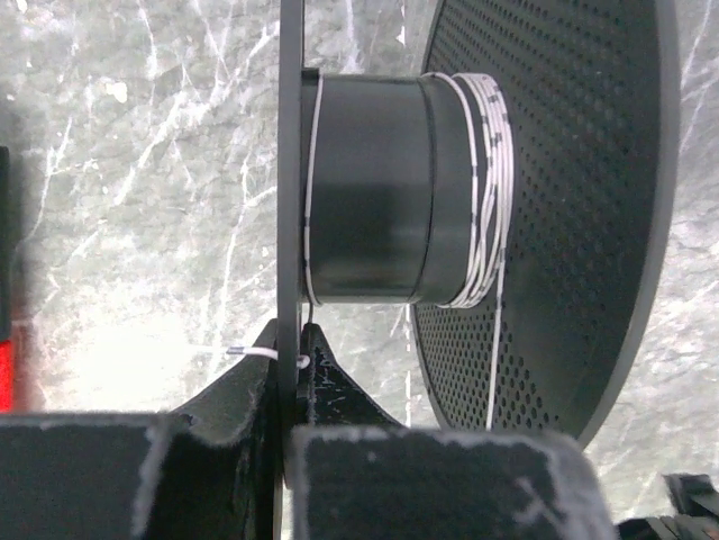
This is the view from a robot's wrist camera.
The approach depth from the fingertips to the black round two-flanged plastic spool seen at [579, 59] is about 3 centimeters.
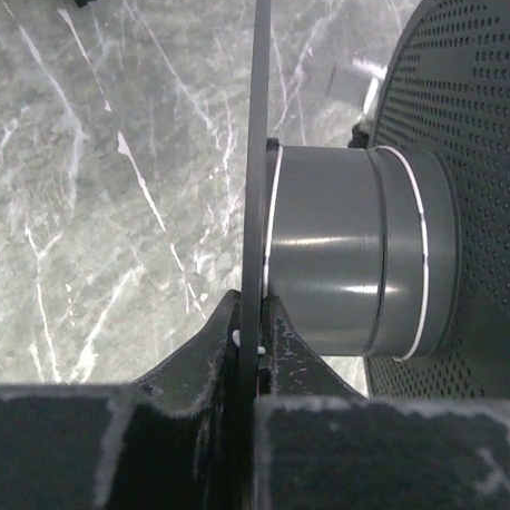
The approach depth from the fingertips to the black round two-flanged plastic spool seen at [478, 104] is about 4 centimeters.
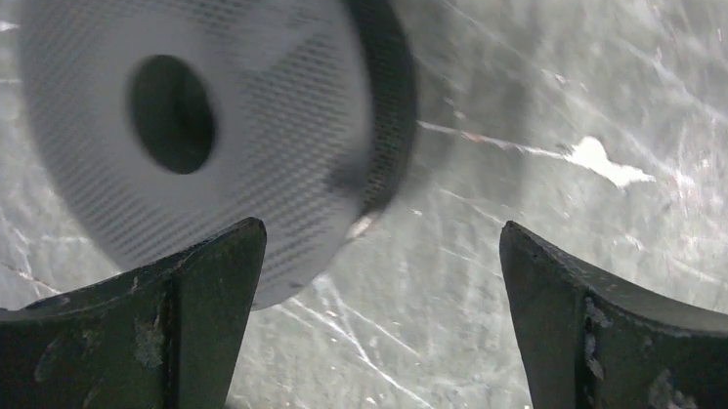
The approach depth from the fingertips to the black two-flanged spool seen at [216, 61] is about 7 centimeters.
